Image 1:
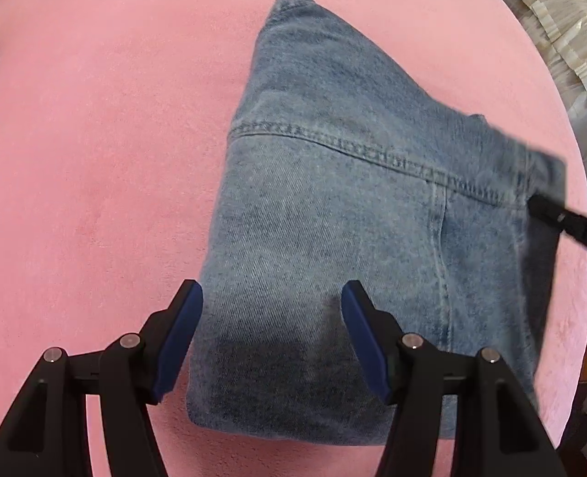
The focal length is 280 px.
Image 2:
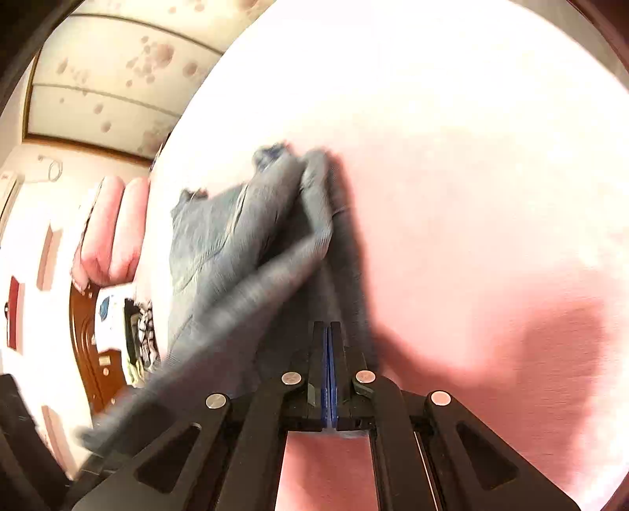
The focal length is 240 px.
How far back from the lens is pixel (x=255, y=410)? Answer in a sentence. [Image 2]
Seen from the camera, pixel (x=255, y=410) lies at a depth of 6.1 centimeters.

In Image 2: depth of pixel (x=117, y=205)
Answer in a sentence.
Along the camera's viewing axis, pixel (x=117, y=205) is 117.6 centimeters out.

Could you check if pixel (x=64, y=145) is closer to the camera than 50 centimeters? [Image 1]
Yes

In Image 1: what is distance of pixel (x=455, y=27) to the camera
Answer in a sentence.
Measured from the camera, pixel (x=455, y=27) is 36.8 centimeters away.

